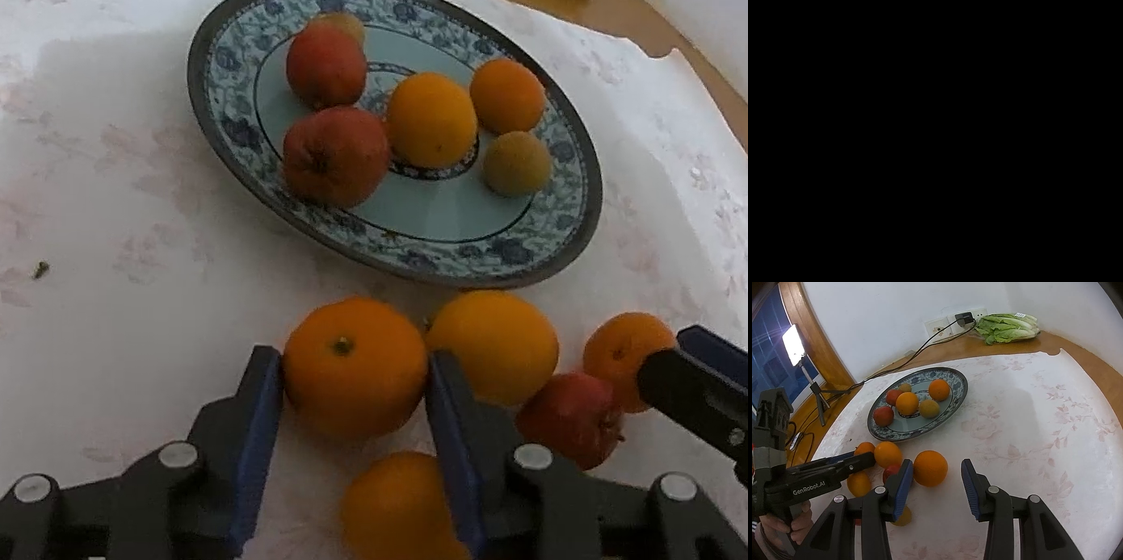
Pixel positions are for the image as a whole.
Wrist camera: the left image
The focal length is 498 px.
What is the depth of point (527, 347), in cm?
12.6
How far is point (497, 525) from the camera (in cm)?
6.6
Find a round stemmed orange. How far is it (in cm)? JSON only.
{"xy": [352, 367], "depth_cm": 10.7}
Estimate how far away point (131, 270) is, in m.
0.133
